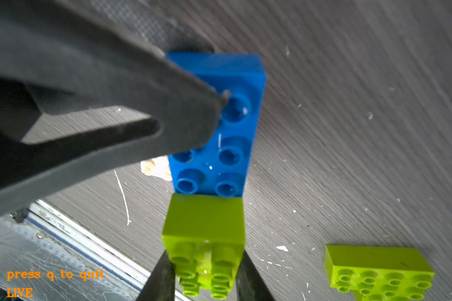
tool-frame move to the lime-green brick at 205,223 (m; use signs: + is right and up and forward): -0.01, 0.03, -0.01
